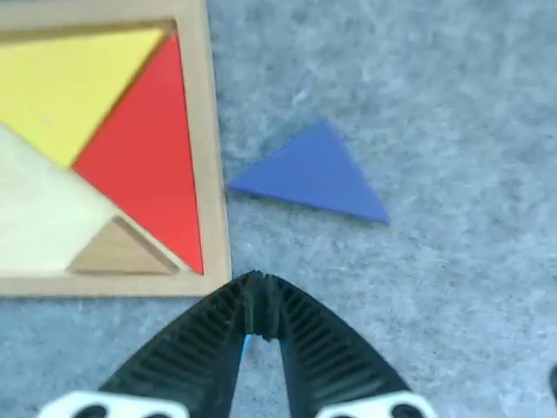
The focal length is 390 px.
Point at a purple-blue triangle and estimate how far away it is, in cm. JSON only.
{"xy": [314, 173], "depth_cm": 15.0}
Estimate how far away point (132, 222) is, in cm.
16.7
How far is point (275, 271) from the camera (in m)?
0.173
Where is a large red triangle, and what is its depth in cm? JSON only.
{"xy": [136, 160], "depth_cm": 15.3}
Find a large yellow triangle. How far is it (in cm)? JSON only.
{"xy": [61, 84], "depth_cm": 14.7}
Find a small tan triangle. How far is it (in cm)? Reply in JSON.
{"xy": [118, 250], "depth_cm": 16.4}
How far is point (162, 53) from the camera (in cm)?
14.2
